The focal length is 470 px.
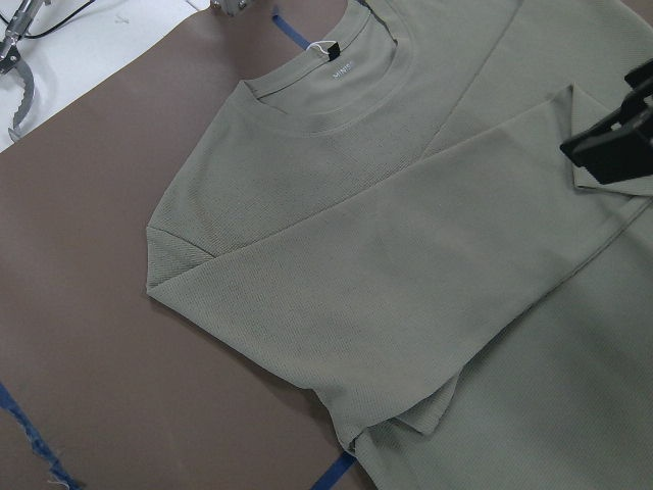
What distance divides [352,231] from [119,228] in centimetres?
19.9

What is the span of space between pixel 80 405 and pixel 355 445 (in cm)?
20.6

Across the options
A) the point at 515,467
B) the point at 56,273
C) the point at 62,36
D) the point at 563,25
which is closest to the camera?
the point at 515,467

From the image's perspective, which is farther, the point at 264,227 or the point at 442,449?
the point at 264,227

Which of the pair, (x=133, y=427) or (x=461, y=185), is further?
(x=461, y=185)

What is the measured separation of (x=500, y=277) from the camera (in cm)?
38.5

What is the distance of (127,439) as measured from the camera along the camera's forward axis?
0.345m

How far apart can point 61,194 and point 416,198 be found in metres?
0.312

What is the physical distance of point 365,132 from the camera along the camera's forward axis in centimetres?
44.1

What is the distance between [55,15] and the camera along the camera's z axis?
63.5 centimetres

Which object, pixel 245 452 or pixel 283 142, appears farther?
pixel 283 142

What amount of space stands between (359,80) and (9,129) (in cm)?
39.0

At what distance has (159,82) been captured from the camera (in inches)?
18.22

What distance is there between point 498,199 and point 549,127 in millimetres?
94

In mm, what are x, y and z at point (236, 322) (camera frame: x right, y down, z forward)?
(-72, 59, 376)

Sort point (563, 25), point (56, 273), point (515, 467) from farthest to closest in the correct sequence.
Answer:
point (563, 25), point (56, 273), point (515, 467)

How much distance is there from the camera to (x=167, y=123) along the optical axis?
1.462ft

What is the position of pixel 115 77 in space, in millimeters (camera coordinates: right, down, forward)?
(-207, -168, 465)

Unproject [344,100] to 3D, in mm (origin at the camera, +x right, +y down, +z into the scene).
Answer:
(17, -141, 455)

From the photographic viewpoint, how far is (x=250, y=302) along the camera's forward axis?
1.251 ft

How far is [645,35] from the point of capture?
0.485m

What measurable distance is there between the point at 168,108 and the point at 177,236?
134 millimetres

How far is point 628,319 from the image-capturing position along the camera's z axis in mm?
373
